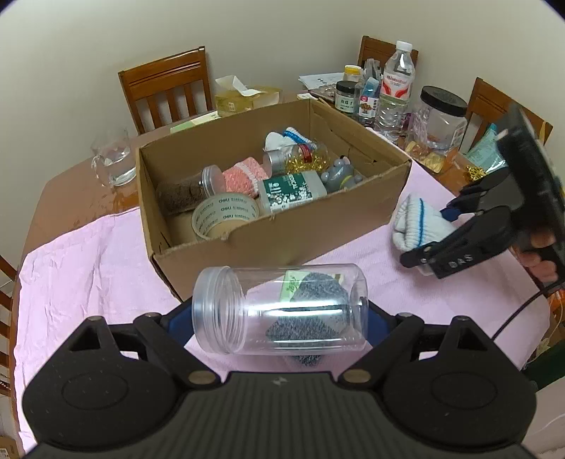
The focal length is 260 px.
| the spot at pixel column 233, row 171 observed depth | 376 mm |
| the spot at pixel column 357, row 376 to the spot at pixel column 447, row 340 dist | 39 mm |
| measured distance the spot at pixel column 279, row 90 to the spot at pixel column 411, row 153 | 301 mm |
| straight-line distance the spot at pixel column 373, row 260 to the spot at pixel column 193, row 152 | 295 mm |
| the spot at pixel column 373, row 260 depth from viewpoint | 311 mm |
